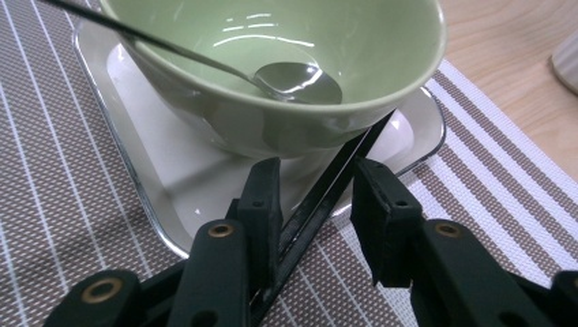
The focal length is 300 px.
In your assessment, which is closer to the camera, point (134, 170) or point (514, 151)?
point (134, 170)

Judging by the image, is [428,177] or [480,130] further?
[480,130]

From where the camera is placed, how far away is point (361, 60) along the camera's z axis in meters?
0.150

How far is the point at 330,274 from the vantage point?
124 millimetres

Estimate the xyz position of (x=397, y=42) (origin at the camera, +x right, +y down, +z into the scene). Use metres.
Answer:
(0.047, -0.053, 0.129)

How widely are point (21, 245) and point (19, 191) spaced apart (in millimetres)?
23

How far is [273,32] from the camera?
164 mm

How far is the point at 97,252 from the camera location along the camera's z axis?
11.2cm

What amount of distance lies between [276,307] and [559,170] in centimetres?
19.2

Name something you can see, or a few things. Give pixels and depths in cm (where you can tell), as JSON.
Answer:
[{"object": "pale green bowl", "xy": [286, 102]}, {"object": "metal spoon", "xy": [293, 81], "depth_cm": 14.5}, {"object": "small white tray", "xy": [169, 184], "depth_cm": 12.8}]

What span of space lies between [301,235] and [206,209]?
0.150 feet

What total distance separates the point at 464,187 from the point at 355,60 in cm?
9.1

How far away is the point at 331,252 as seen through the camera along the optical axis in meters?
0.129

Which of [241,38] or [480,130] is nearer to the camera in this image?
[241,38]

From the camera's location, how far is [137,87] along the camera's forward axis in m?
0.149

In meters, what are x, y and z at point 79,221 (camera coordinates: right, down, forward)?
(-0.083, 0.023, 0.116)

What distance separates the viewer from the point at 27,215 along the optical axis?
0.113m

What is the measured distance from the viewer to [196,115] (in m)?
0.091
